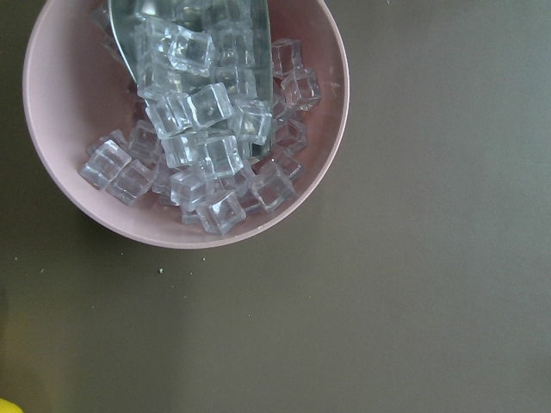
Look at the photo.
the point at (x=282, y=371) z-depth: 0.343 meters
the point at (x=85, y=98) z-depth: 0.288 meters
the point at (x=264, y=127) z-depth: 0.255 meters
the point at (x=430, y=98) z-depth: 0.350 meters
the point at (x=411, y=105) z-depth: 0.349 meters
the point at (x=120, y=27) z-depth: 0.249 meters
